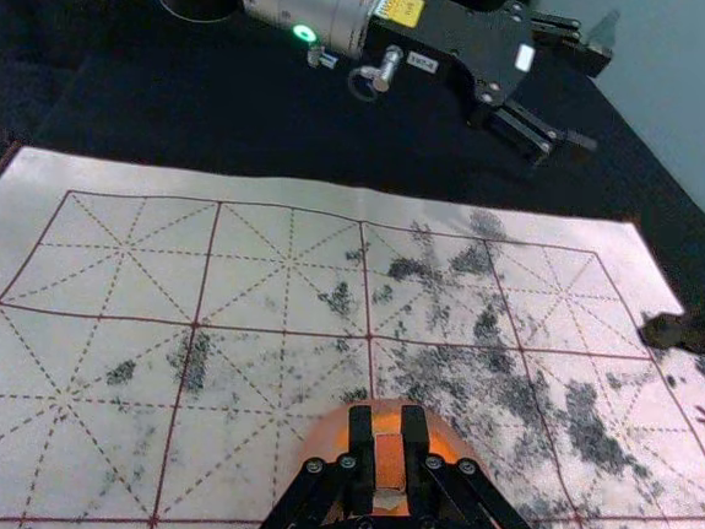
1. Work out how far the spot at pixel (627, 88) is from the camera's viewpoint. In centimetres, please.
Approximately 58.5 cm
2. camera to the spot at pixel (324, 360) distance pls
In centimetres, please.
Approximately 26.9 cm
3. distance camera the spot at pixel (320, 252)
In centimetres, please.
Approximately 32.3 cm
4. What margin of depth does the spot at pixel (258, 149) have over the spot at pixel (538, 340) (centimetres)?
Approximately 7.8 cm
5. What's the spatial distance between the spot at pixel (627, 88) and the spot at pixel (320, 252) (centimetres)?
Approximately 49.3 cm
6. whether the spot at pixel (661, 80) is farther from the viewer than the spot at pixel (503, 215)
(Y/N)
Y
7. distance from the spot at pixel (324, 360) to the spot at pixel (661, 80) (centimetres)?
Approximately 52.2 cm
